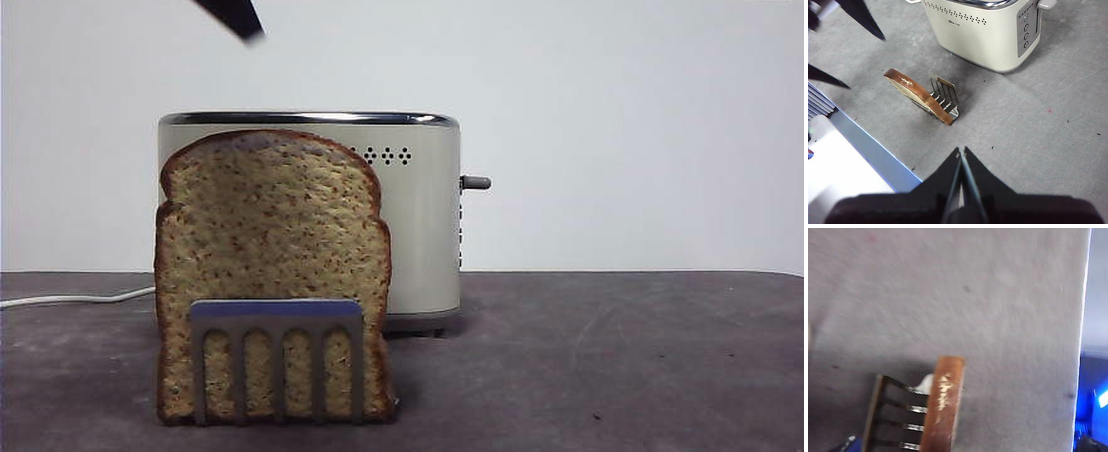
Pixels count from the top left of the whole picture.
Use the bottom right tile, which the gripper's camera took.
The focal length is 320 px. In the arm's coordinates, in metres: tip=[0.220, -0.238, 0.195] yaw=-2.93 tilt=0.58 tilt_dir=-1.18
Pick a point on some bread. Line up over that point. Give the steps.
Bread: at (941, 430)
Where the gripper would land: (994, 448)
Gap right in the image ≈ -0.022 m
Gap up in the image ≈ 0.010 m
Image right, in the arm's axes = (cos(yaw), sin(yaw)) = (cos(-2.93), sin(-2.93)) = (-0.978, -0.210)
Image up, in the arm's axes = (-sin(yaw), cos(yaw)) = (0.210, -0.978)
Move = gap right × image right + gap up × image up = -0.022 × (-0.978, -0.210) + 0.010 × (0.210, -0.978) = (0.024, -0.005) m
Goal = tip + move = (0.220, -0.238) + (0.024, -0.005) = (0.244, -0.243) m
Length of the move = √(0.024² + (-0.005)²) = 0.025 m
Lined up already (within 0.02 m)? 0.025 ≥ 0.02, so no
